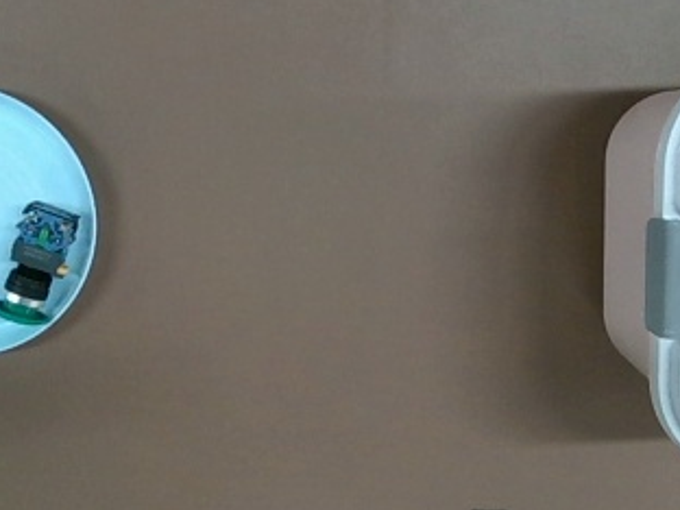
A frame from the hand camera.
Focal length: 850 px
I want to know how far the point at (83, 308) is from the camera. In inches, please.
22.9 in.
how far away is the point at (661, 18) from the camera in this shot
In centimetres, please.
58.6 cm.
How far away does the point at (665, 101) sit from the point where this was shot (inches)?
19.6 in.
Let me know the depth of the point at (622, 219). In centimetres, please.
54.0 cm.
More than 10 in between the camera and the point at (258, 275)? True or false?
True.
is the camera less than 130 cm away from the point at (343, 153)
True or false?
True.
